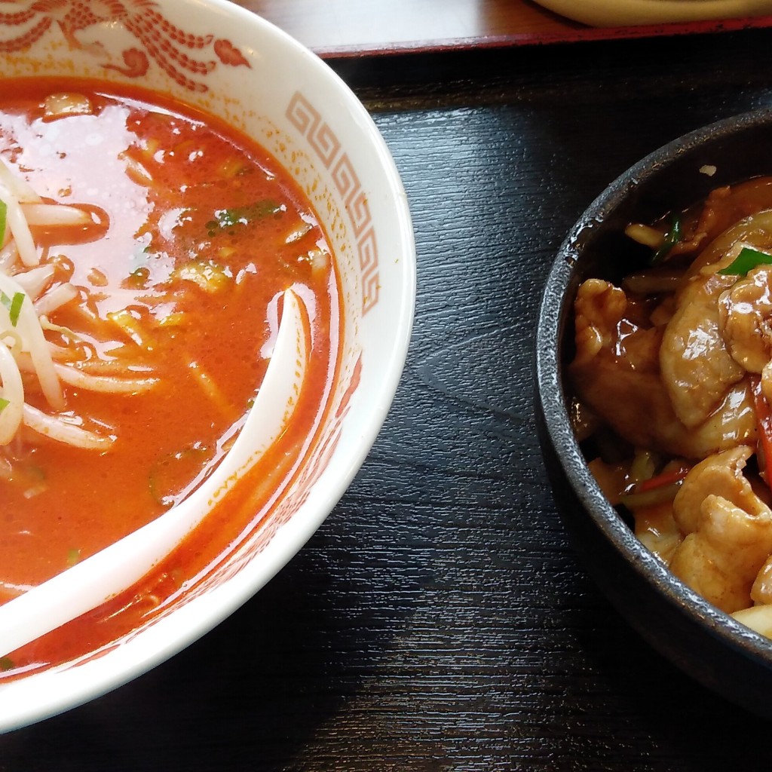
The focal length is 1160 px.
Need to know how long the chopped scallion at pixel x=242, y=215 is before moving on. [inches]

0.9 inches.

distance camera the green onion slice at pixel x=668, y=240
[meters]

0.307 meters.

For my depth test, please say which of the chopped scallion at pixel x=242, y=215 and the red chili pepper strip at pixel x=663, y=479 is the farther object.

The chopped scallion.

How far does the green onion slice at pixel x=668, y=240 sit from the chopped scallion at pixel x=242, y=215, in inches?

4.7 inches.

